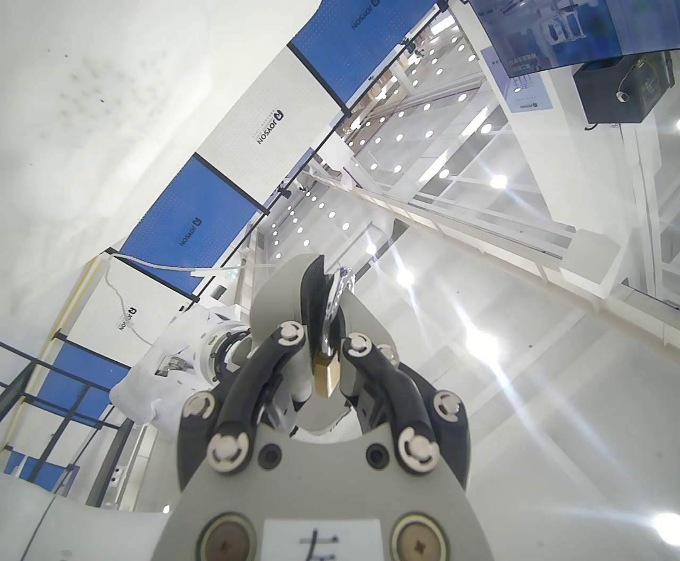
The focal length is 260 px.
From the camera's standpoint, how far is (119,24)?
0.365ft

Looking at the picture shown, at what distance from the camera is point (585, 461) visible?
413.1 cm

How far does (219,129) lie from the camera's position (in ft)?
8.53

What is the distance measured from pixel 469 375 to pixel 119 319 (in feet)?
23.28

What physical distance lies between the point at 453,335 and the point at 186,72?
24.707 ft

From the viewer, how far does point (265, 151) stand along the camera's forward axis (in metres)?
2.76

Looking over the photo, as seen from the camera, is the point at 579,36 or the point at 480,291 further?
the point at 480,291

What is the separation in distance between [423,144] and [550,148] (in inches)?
282.87

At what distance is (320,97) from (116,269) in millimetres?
3147

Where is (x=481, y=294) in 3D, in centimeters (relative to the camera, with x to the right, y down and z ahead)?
(398.0, 36.0, 661.6)

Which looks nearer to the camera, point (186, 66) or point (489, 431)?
point (186, 66)

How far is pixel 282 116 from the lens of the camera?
263.7 cm

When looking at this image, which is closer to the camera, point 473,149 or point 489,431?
point 489,431

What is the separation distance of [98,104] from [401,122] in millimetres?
12581

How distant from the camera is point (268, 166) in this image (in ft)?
9.31

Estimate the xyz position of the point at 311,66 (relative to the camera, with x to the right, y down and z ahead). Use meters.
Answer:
(-0.197, -2.187, 2.492)

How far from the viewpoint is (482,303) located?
651.4cm

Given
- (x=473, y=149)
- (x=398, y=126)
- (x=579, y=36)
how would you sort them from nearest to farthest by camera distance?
(x=579, y=36)
(x=473, y=149)
(x=398, y=126)

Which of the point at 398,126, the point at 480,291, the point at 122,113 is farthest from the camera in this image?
the point at 398,126

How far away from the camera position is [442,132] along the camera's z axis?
8612mm

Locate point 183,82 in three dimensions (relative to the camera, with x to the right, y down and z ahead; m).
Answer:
(-0.135, -0.181, 0.220)

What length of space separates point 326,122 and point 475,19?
1803 millimetres

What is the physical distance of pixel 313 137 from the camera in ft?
9.13
